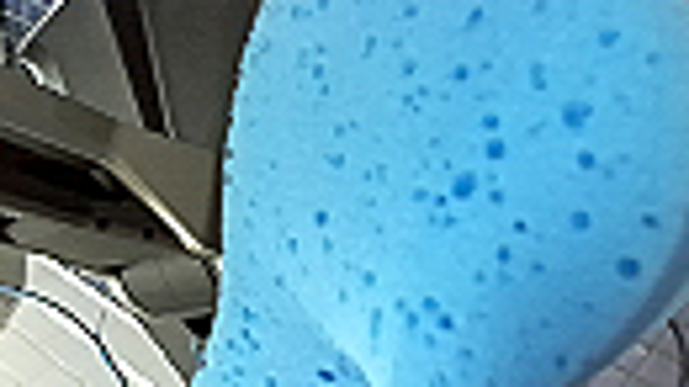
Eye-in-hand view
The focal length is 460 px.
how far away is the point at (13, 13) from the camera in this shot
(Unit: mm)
Approximately 1019 millimetres.
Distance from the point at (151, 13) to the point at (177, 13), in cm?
Approximately 4.4 centimetres.
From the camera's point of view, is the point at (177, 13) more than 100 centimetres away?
No.
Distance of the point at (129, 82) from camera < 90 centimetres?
Yes.
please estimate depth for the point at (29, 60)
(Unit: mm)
Approximately 565 millimetres.
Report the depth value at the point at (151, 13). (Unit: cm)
Approximately 49.9 centimetres.
